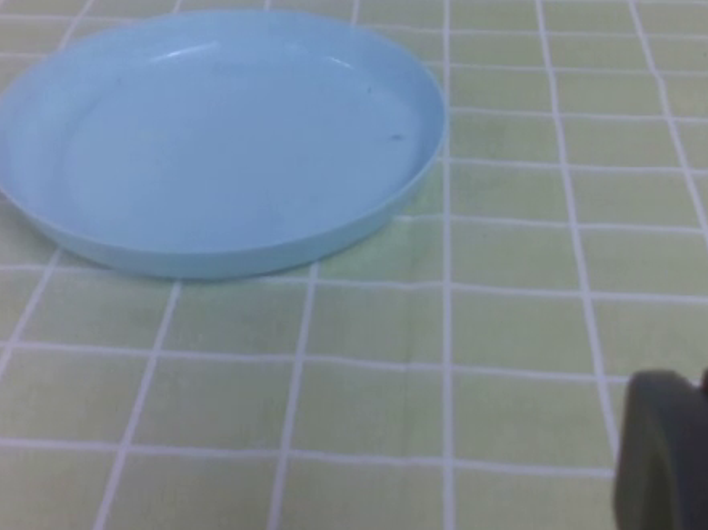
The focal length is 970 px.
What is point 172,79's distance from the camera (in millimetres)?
470

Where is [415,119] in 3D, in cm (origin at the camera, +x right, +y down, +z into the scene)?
(2.7, -6.5, 43.6)

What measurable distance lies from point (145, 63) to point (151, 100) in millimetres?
30

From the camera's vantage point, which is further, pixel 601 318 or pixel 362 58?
pixel 362 58

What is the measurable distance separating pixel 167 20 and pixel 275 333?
0.709 ft

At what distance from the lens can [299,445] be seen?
0.300 meters

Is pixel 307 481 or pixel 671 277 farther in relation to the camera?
pixel 671 277

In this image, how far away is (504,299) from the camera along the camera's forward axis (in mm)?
354

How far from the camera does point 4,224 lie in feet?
1.268

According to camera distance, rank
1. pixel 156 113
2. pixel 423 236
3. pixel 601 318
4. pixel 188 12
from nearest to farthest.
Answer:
pixel 601 318, pixel 423 236, pixel 156 113, pixel 188 12

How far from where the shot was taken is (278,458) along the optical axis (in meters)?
0.296

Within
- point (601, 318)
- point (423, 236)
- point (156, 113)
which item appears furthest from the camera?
point (156, 113)

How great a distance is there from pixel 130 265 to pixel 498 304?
0.134 meters

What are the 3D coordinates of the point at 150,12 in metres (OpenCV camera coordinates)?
(-0.113, -0.140, 0.537)

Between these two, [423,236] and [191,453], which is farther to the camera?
[423,236]

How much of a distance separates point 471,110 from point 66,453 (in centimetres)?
24.9

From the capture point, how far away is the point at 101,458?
29.6 centimetres

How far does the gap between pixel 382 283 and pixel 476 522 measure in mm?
107

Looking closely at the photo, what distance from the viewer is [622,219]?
0.391 m

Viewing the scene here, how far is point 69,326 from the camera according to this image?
34.1 centimetres

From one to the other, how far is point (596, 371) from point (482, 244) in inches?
2.94

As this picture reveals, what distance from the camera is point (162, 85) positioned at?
466 mm

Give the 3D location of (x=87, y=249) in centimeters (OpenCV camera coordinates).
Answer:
(-9.8, -0.6, 35.6)
